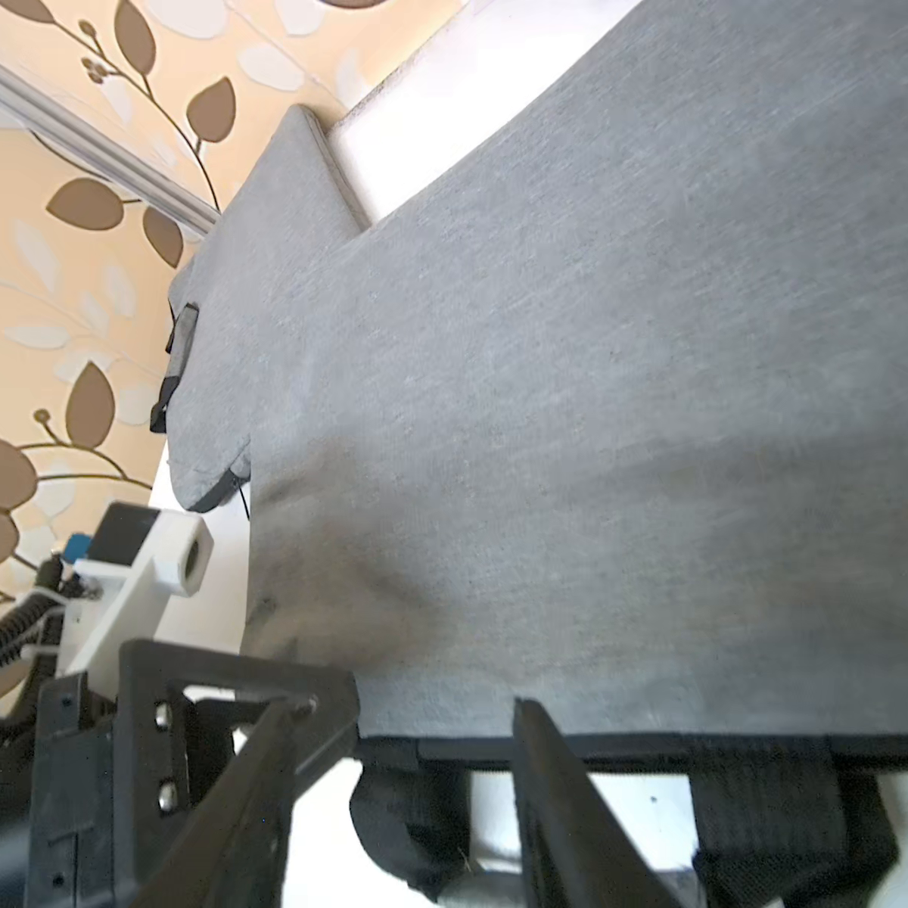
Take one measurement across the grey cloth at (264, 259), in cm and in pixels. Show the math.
Actual size ~ 36.2 cm
Endpoints: (170, 464), (322, 137)
Size in the image = sqrt((322 - 170)**2 + (464 - 137)**2) = 361 px
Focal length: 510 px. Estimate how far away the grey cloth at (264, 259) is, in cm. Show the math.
Distance = focal length * actual size / size in the image = 510 * 36.2 / 361 = 51.1 cm
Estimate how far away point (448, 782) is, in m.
0.233
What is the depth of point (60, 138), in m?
0.678
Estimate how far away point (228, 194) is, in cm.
73.2
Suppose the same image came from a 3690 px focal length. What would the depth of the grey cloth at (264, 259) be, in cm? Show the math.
Distance = focal length * actual size / size in the image = 3690 * 36.2 / 361 = 370.0 cm
